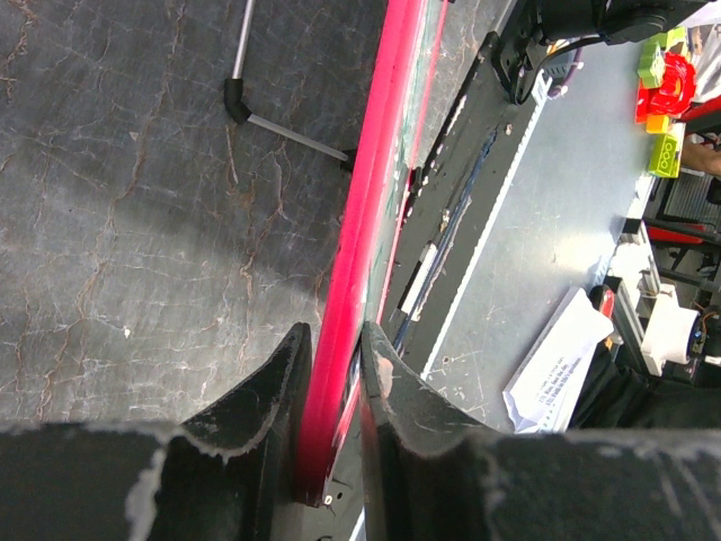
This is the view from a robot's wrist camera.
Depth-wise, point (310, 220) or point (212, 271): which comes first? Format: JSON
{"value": "point (212, 271)"}
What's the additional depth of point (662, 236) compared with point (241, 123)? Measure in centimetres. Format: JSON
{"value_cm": 399.7}
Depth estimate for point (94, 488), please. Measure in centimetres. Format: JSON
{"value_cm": 3.1}
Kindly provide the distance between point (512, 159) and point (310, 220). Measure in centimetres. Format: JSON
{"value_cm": 28.9}
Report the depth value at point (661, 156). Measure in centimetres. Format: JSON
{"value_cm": 87.9}
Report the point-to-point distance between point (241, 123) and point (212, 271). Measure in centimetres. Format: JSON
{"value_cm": 9.1}
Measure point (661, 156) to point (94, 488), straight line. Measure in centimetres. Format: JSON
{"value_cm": 103.3}
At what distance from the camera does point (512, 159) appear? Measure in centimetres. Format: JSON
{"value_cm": 53.6}
